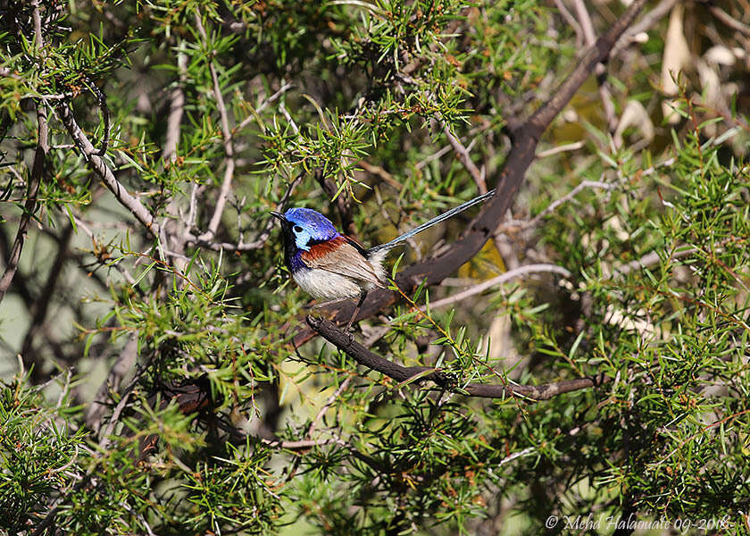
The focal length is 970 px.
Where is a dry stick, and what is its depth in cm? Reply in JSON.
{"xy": [444, 378], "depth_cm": 52.6}
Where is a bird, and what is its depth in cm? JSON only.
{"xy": [340, 254], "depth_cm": 57.4}
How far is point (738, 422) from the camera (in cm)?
55.4
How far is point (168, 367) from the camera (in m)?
0.545
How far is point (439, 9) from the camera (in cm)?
57.5
